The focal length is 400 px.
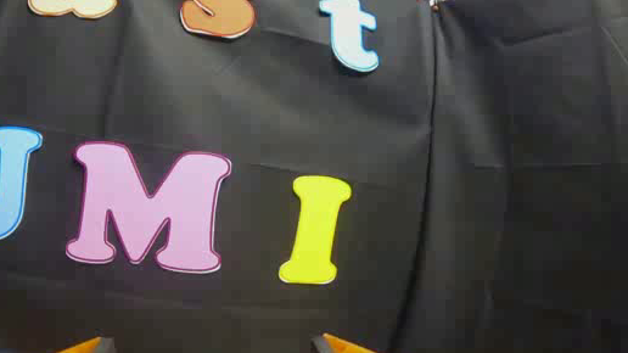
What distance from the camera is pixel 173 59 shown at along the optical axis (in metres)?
0.877

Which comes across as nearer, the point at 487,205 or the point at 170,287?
the point at 170,287

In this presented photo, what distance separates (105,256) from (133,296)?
12.5 centimetres

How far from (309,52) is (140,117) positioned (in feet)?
1.633

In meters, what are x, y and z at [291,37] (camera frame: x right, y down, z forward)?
(-0.045, -0.433, 1.026)

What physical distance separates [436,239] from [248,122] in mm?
652

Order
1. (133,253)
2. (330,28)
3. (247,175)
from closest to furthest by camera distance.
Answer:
(133,253)
(247,175)
(330,28)

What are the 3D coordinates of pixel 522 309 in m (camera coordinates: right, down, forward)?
(0.564, 0.376, 0.875)

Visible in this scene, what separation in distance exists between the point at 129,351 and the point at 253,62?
87.2cm

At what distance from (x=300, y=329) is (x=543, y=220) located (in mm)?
702

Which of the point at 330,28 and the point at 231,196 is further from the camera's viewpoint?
the point at 330,28

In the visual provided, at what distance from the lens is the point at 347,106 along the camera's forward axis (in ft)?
3.544

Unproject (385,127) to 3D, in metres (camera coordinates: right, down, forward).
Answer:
(0.209, -0.159, 1.129)

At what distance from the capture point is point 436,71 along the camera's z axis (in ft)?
4.075

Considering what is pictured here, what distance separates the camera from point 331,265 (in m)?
1.015

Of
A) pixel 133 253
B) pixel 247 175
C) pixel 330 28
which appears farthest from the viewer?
pixel 330 28

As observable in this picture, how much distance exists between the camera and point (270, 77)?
3.243 ft

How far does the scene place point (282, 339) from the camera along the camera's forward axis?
93.9cm

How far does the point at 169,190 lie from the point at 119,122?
21.5 cm

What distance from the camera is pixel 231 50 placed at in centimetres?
94.9

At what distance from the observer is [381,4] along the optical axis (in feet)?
3.902

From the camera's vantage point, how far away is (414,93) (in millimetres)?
1194

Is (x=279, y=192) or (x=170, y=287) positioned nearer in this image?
(x=170, y=287)
